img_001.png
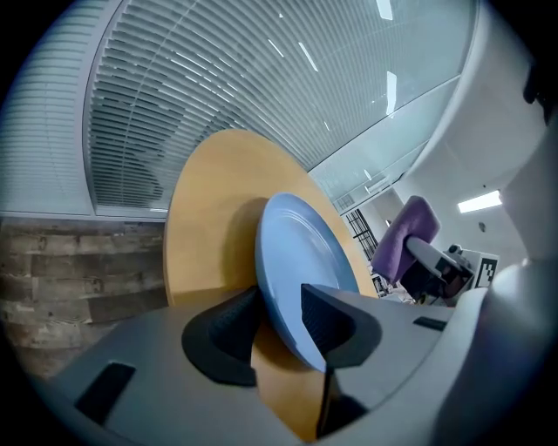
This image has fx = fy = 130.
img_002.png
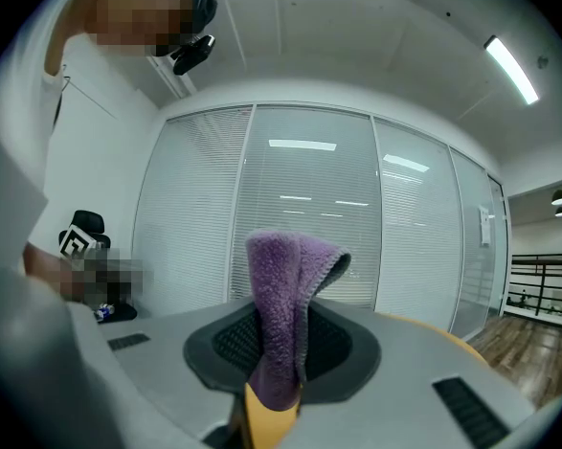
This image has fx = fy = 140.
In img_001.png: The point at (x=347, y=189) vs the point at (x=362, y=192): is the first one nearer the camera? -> Yes
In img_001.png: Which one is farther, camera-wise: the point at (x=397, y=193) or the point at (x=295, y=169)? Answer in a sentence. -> Of the two, the point at (x=397, y=193) and the point at (x=295, y=169), the farther is the point at (x=397, y=193).
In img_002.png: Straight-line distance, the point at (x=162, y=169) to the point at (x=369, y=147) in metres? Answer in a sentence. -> The actual distance between the point at (x=162, y=169) and the point at (x=369, y=147) is close to 1.90 metres.
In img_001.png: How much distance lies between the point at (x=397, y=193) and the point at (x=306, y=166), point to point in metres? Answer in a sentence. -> The actual distance between the point at (x=397, y=193) and the point at (x=306, y=166) is close to 3.52 metres.
